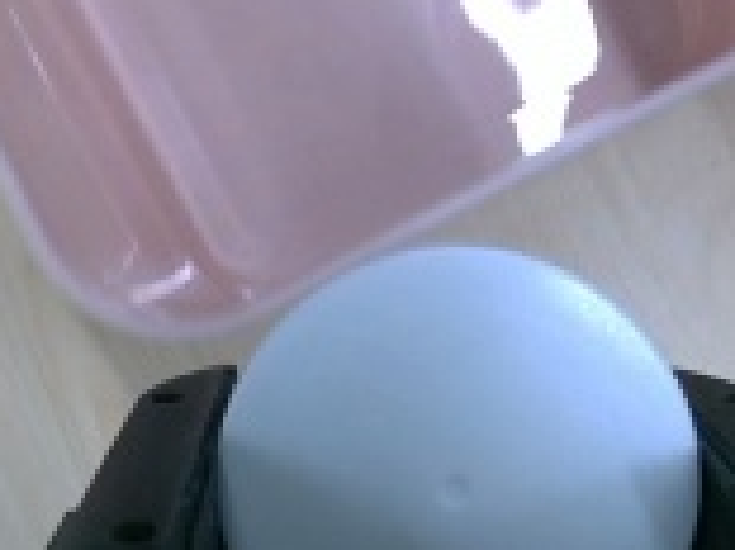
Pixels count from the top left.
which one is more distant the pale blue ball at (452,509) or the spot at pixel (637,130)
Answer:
The spot at pixel (637,130).
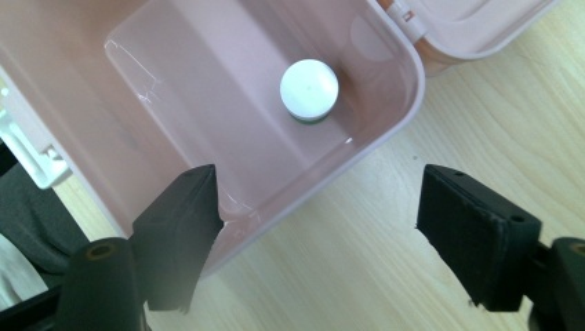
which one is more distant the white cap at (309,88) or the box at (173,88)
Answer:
The box.
